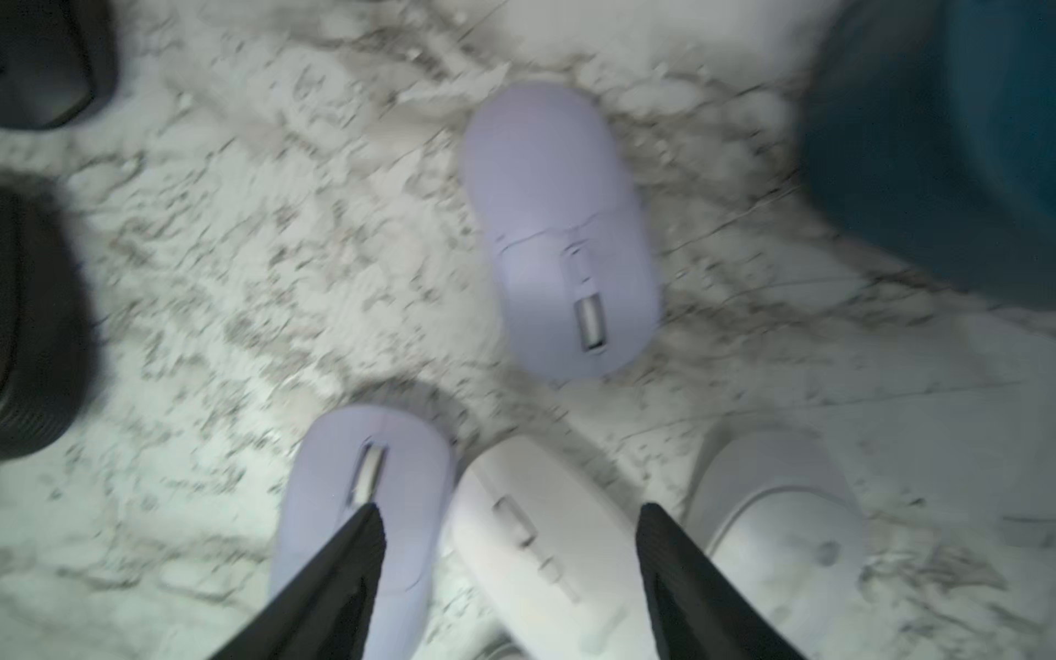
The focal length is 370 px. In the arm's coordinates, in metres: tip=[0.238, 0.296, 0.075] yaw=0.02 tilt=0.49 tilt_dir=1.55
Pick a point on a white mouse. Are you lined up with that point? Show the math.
White mouse: pixel (537, 549)
Where the gripper would land: (515, 469)
Error right in the picture ≈ 0.007 m
Error up in the picture ≈ -0.025 m
Picture right, in the arm's axes = (cos(yaw), sin(yaw)) = (cos(0.02), sin(0.02)) = (1.000, 0.020)
Picture up, in the arm's axes = (-sin(yaw), cos(yaw)) = (-0.020, 1.000)
Move = error right · picture right + error up · picture up = 0.007 · (1.000, 0.020) + (-0.025) · (-0.020, 1.000) = (0.007, -0.025) m
New position = tip + move = (0.238, 0.296) + (0.007, -0.025) = (0.245, 0.271) m
Distance to move = √(0.007² + (-0.025)²) = 0.026 m
Lined up (within 0.02 m)? 0.026 ≥ 0.02, so no
